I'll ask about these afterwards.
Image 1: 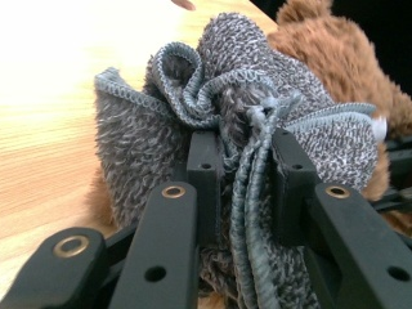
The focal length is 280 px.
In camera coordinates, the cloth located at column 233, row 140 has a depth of 10.3 centimetres.
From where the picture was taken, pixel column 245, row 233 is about 9.2 centimetres away.
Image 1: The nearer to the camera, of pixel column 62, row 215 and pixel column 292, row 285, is pixel column 292, row 285.
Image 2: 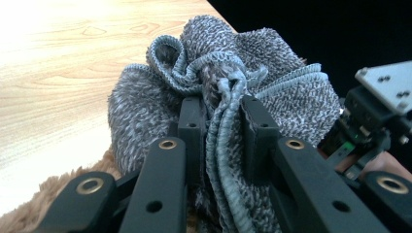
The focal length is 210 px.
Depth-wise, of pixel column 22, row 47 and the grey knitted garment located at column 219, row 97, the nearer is the grey knitted garment located at column 219, row 97.
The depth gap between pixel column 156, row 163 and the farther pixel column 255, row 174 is 2.0 centimetres.
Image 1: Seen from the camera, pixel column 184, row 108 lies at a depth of 11.7 centimetres.
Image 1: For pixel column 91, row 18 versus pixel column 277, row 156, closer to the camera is pixel column 277, row 156.
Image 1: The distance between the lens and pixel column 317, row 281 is 7.1 centimetres.
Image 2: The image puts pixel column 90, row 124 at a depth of 19.8 centimetres.
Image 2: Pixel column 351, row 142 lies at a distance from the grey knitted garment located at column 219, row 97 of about 19.3 centimetres.
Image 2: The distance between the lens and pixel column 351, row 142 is 22.1 centimetres.
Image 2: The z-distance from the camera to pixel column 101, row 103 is 21.5 centimetres.
